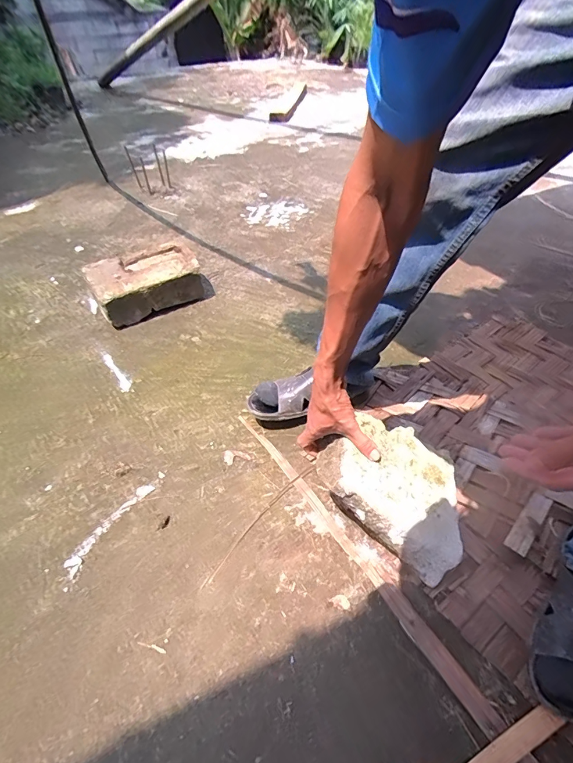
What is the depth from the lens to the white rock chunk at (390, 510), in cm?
58.0
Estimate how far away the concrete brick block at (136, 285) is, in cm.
109.8
